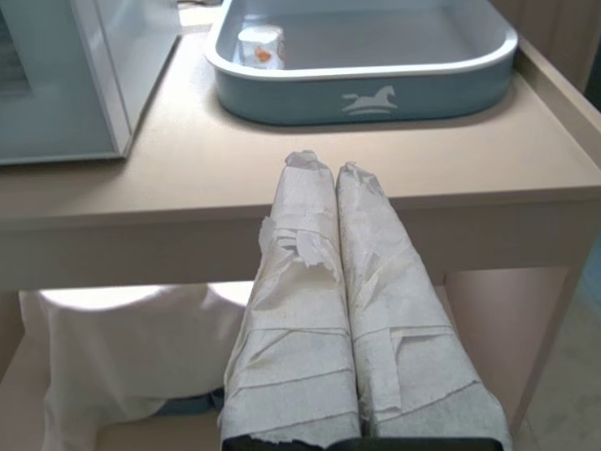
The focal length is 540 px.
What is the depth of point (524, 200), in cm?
46.2
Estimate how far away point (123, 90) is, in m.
0.523
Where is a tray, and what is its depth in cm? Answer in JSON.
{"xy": [399, 47], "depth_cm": 70.1}
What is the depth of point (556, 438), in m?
1.182
